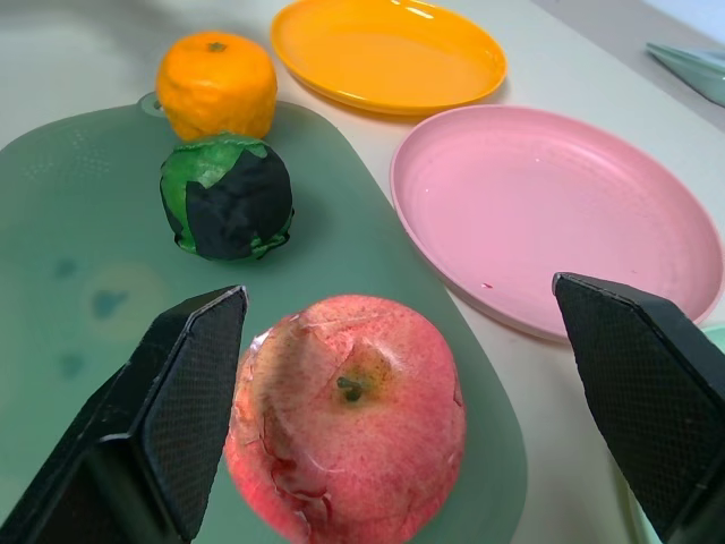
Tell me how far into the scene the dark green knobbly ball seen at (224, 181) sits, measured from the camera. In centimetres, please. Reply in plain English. From the viewpoint of this photo, the dark green knobbly ball seen at (224, 181) is 19.0 centimetres away.
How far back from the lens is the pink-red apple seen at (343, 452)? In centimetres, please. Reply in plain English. From the viewpoint of this photo, the pink-red apple seen at (343, 452) is 11.7 centimetres away.
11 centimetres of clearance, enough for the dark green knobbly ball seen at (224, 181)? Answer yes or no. Yes.
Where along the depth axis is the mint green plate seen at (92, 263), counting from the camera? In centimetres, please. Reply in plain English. The range from the camera to the mint green plate seen at (92, 263) is 22.2 centimetres.
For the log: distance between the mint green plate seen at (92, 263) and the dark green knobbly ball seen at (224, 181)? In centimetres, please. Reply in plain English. The vector from the mint green plate seen at (92, 263) to the dark green knobbly ball seen at (224, 181) has a length of 9.0 centimetres.
